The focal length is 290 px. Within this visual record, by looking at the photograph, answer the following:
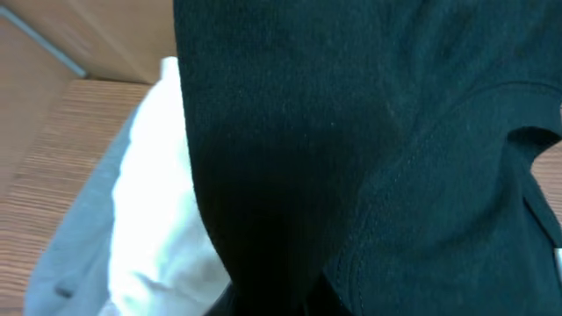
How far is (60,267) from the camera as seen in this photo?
0.242 m

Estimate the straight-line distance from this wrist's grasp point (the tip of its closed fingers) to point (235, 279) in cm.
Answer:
2.9

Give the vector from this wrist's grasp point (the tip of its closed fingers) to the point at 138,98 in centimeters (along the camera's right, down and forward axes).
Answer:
(-17.2, -10.6, 24.8)

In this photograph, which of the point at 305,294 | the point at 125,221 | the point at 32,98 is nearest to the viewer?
the point at 305,294

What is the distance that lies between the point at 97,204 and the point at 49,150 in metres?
0.129

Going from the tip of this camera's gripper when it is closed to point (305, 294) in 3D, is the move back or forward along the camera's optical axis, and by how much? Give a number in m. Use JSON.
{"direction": "back", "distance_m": 0.032}

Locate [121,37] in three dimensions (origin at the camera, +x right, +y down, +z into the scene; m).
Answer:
(-0.157, -0.119, 0.277)

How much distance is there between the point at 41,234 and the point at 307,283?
33.5 centimetres

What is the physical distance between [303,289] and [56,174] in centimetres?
35.4

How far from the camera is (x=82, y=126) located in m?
0.334

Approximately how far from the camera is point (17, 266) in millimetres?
275

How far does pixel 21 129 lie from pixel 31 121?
0.014 m

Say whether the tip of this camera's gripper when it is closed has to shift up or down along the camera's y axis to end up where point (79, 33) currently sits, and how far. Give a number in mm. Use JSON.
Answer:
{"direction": "up", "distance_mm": 161}

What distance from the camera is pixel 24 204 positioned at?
11.85 inches

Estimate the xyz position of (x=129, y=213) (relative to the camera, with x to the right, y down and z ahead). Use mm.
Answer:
(-105, 38, 196)

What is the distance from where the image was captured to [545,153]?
27.6 centimetres

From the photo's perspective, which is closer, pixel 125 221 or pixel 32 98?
pixel 125 221

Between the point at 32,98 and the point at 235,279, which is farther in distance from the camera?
the point at 32,98

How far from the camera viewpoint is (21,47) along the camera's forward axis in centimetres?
30.6

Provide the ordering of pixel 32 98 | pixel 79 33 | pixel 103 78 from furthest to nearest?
pixel 103 78, pixel 32 98, pixel 79 33

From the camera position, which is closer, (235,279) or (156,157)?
(235,279)

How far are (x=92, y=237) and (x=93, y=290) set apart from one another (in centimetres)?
4.7

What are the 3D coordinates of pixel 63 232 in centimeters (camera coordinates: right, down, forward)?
(-19.6, 6.6, 25.4)

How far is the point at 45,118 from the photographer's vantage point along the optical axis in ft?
1.114

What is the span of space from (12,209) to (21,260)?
0.060 meters

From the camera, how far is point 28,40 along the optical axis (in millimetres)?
310

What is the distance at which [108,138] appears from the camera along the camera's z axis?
12.74 inches
